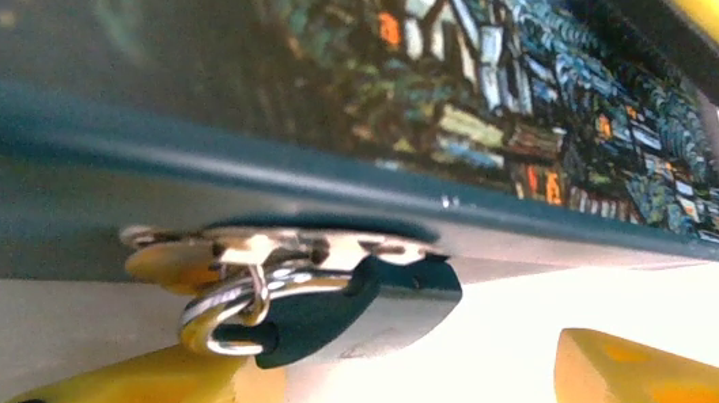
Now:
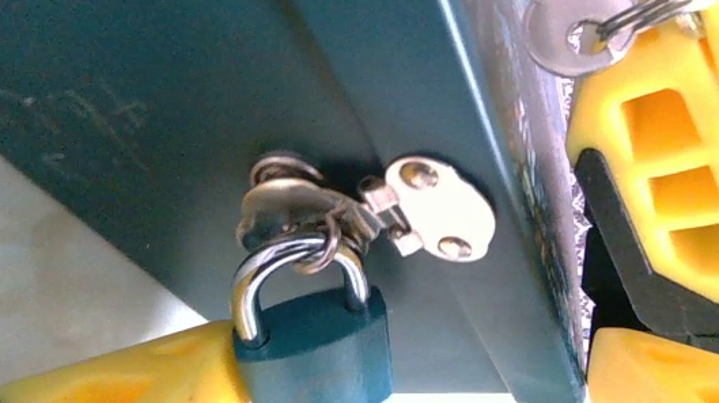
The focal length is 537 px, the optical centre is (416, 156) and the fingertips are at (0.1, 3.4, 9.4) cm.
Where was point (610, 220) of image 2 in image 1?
[631, 0]
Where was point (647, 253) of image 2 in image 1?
[708, 31]
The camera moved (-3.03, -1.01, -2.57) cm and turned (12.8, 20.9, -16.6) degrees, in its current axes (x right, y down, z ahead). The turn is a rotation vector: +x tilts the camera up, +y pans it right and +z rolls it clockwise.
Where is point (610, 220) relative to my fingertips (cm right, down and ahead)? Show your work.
Same point in image 1: (631, 0)
Lens distortion: small
Corrected for the turn = (631, 0) rotated by (-12.8, -20.9, 16.6) degrees = (438, 164)
Parallax in x = 438 - 610 = -172 px
Pixels from centre = 438 - 416 = 22 px
Depth = (focal length × move right - pixels from centre × move ahead) / parallax = (537 × (-3.03) - 22 × (-2.57)) / (-172) = (-1627.11 - (-56.54)) / (-172) = -1570.57 / (-172) = 9.1 cm
Right of the camera = (x - centre x) × depth / focal length = (610 - 416) × 9.1 / 537 = 3.3 cm
Down from the camera = (y - centre y) × depth / focal length = (220 - 156) × 9.1 / 537 = 1.1 cm
Offset = (right, down, depth) - fingertips = (3.3, 1.1, 9.1) - (0.1, 3.4, 9.4) = (3.2, -2.3, -0.3) cm
Between the fingers? no
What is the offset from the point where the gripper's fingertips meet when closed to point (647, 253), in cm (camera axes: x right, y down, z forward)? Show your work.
Same point in image 1: (708, 31)
Lens distortion: small
Corrected for the turn = (708, 31) rotated by (-12.8, -20.9, 16.6) degrees = (491, 211)
Parallax in x = 491 - 647 = -156 px
Pixels from centre = 491 - 416 = 75 px
Depth = (focal length × move right - pixels from centre × move ahead) / parallax = (537 × (-3.03) - 75 × (-2.57)) / (-156) = (-1627.11 - (-192.75)) / (-156) = -1434.36 / (-156) = 9.2 cm
Right of the camera = (x - centre x) × depth / focal length = (647 - 416) × 9.2 / 537 = 4.0 cm
Down from the camera = (y - centre y) × depth / focal length = (253 - 156) × 9.2 / 537 = 1.7 cm
Offset = (right, down, depth) - fingertips = (4.0, 1.7, 9.2) - (0.1, 3.4, 9.4) = (3.9, -1.7, -0.2) cm
Between the fingers? maybe
